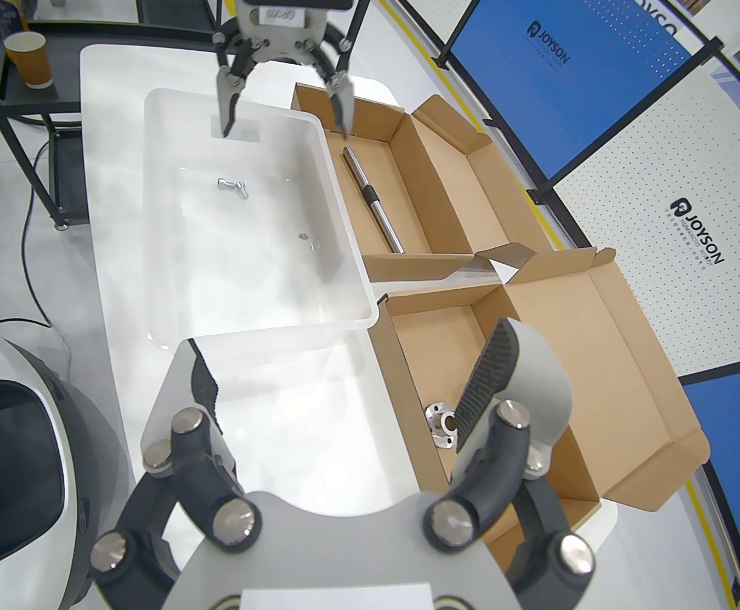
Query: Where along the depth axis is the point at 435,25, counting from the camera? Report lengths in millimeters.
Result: about 2491 mm
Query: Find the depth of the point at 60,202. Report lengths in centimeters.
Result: about 83.8 cm
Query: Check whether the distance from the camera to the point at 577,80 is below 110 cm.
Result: nope
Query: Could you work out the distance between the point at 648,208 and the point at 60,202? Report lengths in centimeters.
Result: about 277.2 cm
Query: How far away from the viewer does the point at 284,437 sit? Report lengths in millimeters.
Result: about 303 mm
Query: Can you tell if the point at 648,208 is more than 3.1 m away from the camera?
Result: nope
